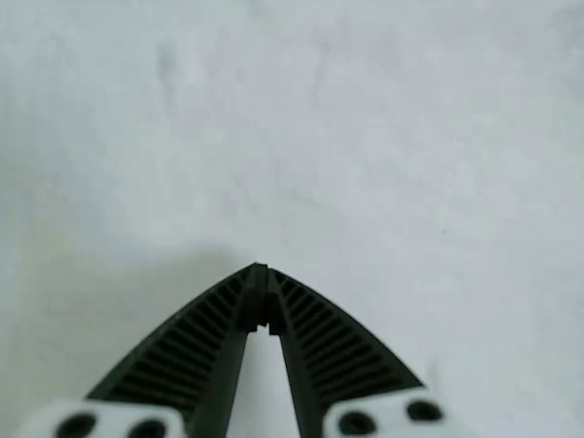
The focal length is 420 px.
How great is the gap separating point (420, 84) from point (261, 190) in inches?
3.48

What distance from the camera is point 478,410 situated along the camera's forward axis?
17.7cm

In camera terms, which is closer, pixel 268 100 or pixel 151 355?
pixel 151 355

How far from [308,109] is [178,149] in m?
0.058

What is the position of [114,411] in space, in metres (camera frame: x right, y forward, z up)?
(-0.031, 0.075, -0.034)

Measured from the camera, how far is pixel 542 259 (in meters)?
0.189

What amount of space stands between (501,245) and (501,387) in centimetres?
6.0

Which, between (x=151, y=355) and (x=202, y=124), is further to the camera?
(x=202, y=124)

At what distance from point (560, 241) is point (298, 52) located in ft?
0.474

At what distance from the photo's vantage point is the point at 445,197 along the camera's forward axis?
18.5 cm

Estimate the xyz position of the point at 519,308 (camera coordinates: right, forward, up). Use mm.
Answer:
(99, 185, -39)

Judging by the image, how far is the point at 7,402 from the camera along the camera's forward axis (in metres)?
0.157

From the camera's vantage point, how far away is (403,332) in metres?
0.175

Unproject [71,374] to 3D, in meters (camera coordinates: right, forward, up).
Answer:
(-0.084, 0.161, -0.059)

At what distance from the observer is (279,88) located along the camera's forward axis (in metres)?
0.182

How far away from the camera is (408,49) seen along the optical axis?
0.194m

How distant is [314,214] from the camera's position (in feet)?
0.593

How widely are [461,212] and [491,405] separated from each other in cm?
8.2

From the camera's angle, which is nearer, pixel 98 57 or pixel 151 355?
pixel 151 355

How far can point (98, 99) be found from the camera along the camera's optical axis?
6.91 inches

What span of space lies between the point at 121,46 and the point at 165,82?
0.025 meters
